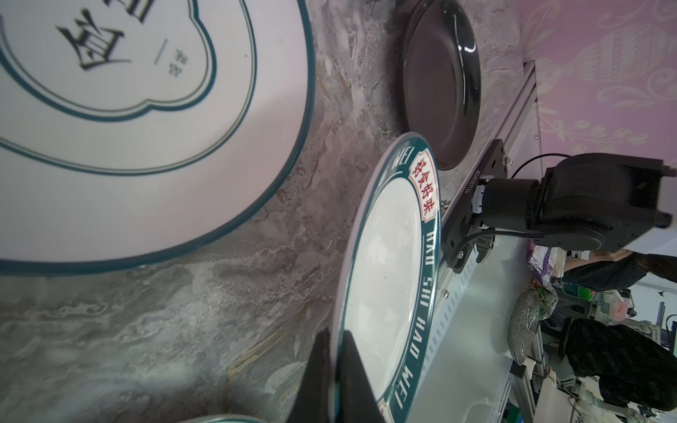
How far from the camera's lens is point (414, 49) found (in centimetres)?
21.6

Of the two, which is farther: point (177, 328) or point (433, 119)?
point (433, 119)

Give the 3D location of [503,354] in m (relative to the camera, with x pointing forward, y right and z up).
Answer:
(0.505, 0.358, -0.294)

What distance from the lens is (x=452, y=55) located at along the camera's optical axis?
0.824 ft

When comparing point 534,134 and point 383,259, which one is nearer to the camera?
point 383,259

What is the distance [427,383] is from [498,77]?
1.359 ft

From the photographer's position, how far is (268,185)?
0.131 metres

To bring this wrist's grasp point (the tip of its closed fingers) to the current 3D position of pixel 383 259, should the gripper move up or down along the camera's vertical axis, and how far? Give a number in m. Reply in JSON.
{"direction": "up", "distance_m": 0.019}

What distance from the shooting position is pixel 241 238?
141mm

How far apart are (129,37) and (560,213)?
1.139ft

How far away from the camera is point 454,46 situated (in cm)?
24.8

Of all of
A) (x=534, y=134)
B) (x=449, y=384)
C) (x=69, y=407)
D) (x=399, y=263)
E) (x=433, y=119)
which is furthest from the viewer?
(x=534, y=134)

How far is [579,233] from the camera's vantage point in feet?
0.736

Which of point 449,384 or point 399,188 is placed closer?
point 399,188

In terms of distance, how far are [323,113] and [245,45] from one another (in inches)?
2.38

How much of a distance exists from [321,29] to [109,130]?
134 millimetres

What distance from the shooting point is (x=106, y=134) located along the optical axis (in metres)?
0.098

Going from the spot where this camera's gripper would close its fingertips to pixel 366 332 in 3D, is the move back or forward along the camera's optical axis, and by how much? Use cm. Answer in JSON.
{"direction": "forward", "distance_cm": 5.5}

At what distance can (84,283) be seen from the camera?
103mm

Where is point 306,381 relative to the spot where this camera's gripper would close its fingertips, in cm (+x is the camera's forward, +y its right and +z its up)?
(-2.7, -0.8, 0.5)

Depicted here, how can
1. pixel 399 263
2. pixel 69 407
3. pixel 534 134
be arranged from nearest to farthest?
1. pixel 69 407
2. pixel 399 263
3. pixel 534 134

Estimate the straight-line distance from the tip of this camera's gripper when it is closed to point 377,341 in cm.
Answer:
7.8

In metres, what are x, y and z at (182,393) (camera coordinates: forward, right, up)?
(0.131, -0.085, -0.096)

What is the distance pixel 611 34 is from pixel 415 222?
492 mm

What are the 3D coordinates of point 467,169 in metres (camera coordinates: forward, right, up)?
(0.320, 0.177, 0.048)

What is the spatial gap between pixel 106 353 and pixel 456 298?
35.8cm

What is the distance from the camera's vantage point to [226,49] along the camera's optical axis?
0.122 meters
